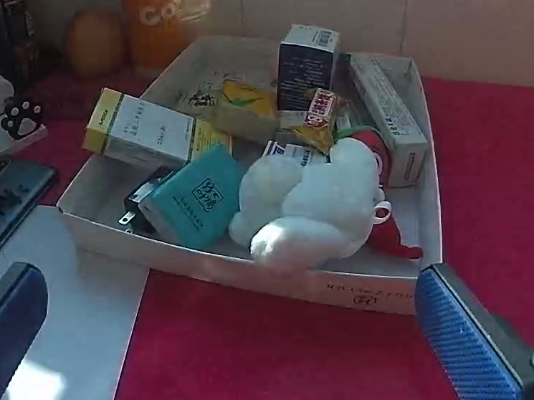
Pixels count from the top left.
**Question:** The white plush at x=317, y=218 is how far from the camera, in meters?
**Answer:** 0.247

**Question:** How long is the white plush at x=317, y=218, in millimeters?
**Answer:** 103

